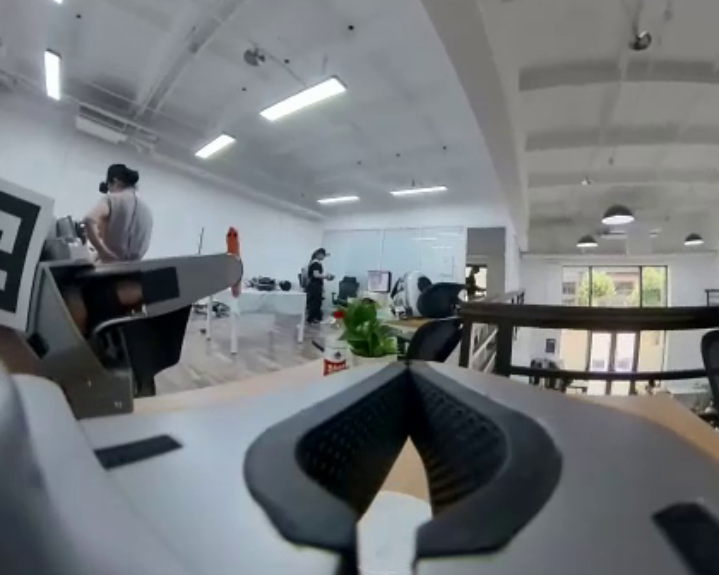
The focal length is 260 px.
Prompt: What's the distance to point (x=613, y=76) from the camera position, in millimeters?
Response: Approx. 1600 mm

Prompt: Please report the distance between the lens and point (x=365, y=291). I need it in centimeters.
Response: Approx. 642.8 cm

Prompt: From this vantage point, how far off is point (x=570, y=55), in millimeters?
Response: Approx. 1653 mm

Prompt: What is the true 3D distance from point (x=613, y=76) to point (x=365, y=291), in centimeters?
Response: Approx. 632.4 cm

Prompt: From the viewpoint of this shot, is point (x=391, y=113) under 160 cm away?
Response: No

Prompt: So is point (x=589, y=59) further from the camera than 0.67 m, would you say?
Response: Yes

